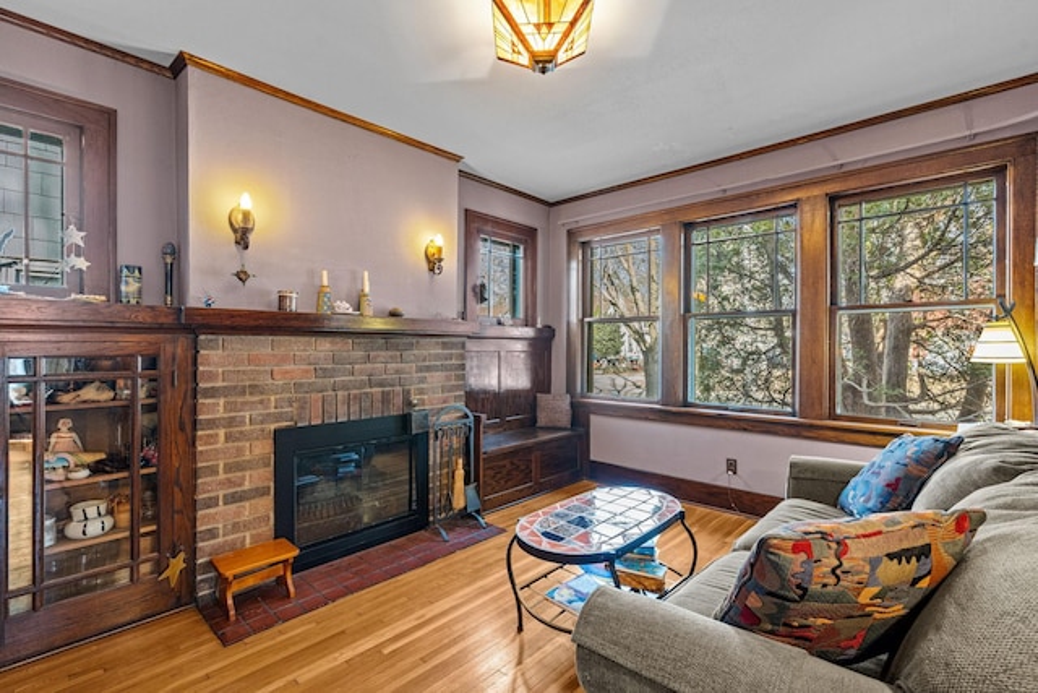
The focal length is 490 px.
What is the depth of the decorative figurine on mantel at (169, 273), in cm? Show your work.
Edges: (169, 241), (169, 306)
Physical size ≈ 33.3 cm
Size in the image = 306 − 241 = 65 px
Distance from the camera = focal length × physical size ÷ size in the image = 490 × 33.3 ÷ 65 = 251.0 cm
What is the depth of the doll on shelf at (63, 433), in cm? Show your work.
Edges: (47, 448), (83, 448)
Physical size ≈ 16.3 cm
Size in the image = 83 − 47 = 36 px
Distance from the camera = focal length × physical size ÷ size in the image = 490 × 16.3 ÷ 36 = 221.9 cm
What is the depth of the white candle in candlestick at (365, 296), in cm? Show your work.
Edges: (362, 270), (367, 316)
Physical size ≈ 29.3 cm
Size in the image = √((367 − 362)² + (316 − 270)²) = 46 px
Distance from the camera = focal length × physical size ÷ size in the image = 490 × 29.3 ÷ 46 = 312.1 cm
